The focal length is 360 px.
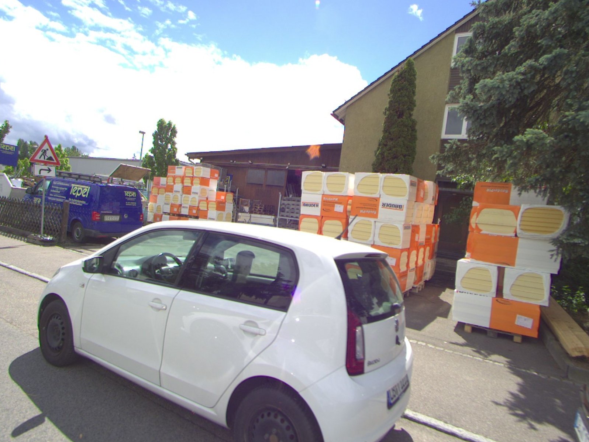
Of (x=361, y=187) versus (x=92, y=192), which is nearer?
(x=361, y=187)

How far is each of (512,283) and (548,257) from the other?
62 cm

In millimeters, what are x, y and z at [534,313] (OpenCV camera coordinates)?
(3657, 1355, 5559)

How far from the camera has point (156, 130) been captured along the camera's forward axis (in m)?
37.9

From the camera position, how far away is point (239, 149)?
82.3 ft

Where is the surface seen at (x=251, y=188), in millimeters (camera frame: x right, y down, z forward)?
(-2951, -2115, 24655)

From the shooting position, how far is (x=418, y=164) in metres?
14.6

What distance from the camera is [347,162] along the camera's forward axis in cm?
1602

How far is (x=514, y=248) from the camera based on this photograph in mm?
5734

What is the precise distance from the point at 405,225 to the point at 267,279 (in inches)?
172

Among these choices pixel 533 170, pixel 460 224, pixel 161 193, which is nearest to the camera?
pixel 533 170

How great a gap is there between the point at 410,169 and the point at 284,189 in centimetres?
1132

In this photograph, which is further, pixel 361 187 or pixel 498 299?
pixel 361 187

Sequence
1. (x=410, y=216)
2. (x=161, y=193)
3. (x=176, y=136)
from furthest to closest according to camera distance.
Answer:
1. (x=176, y=136)
2. (x=161, y=193)
3. (x=410, y=216)

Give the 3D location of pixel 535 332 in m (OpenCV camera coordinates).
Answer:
(3.67, 1.64, 5.55)

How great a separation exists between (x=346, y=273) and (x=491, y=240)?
187 inches

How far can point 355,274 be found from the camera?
2254 mm

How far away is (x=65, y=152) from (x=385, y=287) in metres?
53.9

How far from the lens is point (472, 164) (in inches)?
285

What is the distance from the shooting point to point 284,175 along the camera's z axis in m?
23.4

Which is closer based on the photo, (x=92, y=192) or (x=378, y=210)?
(x=378, y=210)

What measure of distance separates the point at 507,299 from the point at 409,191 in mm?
2602

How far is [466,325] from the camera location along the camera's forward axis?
6.40 m
